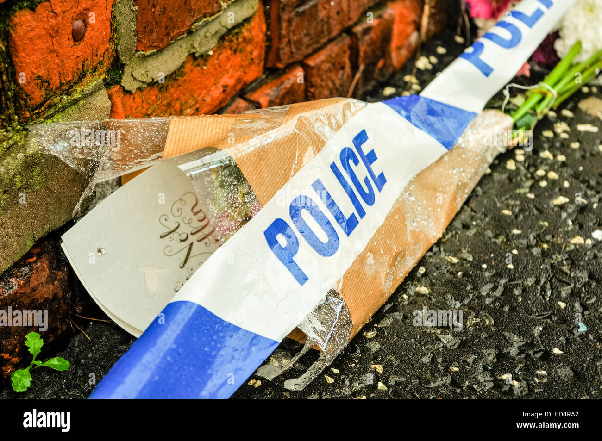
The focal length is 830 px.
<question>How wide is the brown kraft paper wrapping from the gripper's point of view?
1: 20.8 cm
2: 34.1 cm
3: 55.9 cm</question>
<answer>1: 20.8 cm</answer>
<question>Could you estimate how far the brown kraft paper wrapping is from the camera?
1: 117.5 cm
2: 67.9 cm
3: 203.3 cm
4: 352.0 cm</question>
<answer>2: 67.9 cm</answer>
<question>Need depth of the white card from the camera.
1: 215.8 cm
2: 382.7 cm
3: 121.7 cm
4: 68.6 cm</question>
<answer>4: 68.6 cm</answer>
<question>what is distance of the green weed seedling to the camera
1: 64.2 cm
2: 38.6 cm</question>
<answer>1: 64.2 cm</answer>
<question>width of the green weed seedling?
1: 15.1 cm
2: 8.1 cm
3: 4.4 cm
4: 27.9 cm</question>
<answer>3: 4.4 cm</answer>
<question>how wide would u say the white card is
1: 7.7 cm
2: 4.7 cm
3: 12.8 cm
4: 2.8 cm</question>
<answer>3: 12.8 cm</answer>
